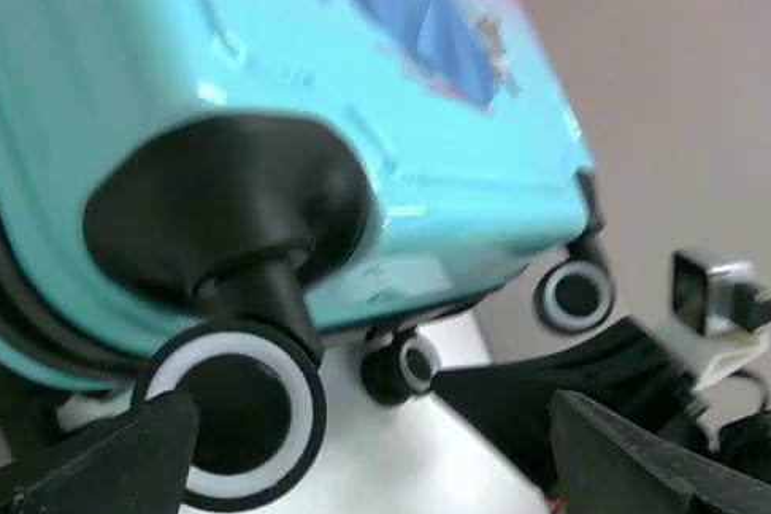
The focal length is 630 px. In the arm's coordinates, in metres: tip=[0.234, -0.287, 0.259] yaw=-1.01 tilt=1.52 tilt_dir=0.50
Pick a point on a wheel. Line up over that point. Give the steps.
Wheel: at (237, 430)
Spot straight below the gripper: (254, 445)
Error right in the image ≈ -0.005 m
Error up in the image ≈ 0.004 m
Image right, in the arm's axes = (cos(yaw), sin(yaw)) = (cos(-1.01), sin(-1.01)) = (0.532, -0.847)
Image up, in the arm's axes = (-sin(yaw), cos(yaw)) = (0.847, 0.532)
Move = error right · image right + error up · image up = -0.005 · (0.532, -0.847) + 0.004 · (0.847, 0.532) = (0.001, 0.006) m
New position = tip + move = (0.234, -0.287) + (0.001, 0.006) = (0.235, -0.281) m
Length of the move = √(0.001² + 0.006²) = 0.006 m
Lined up to begin with (within 0.02 m)? 0.006 < 0.02, so yes
